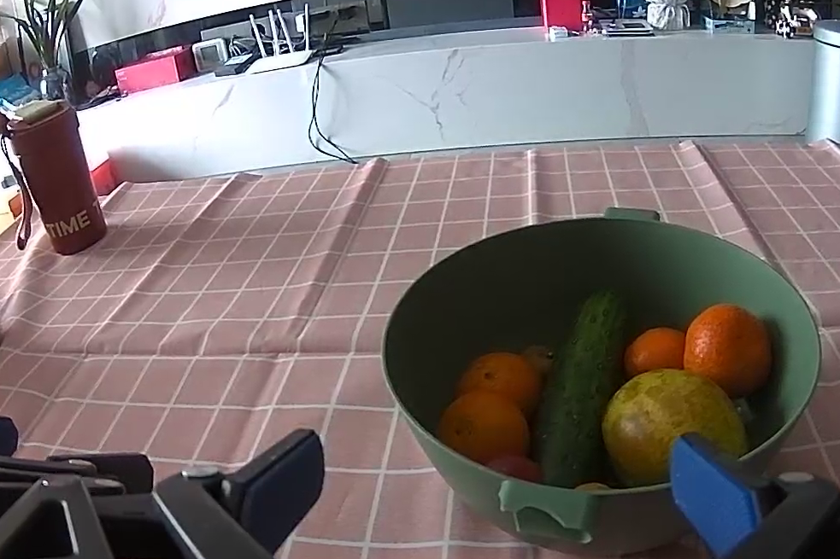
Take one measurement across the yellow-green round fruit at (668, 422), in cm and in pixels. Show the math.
True span: about 5.6 cm
Edges: (606, 444), (731, 401)
Span in the image = sqrt((731 - 606)^2 + (444 - 401)^2) = 132 px
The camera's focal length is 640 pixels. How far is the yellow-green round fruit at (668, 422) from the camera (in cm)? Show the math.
Distance = focal length * true span / span in the image = 640 * 5.6 / 132 = 27.2 cm
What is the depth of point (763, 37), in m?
1.626
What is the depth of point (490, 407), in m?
0.274
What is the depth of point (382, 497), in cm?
29.7
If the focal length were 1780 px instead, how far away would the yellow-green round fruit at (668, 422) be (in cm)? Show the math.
Distance = focal length * true span / span in the image = 1780 * 5.6 / 132 = 75.5 cm
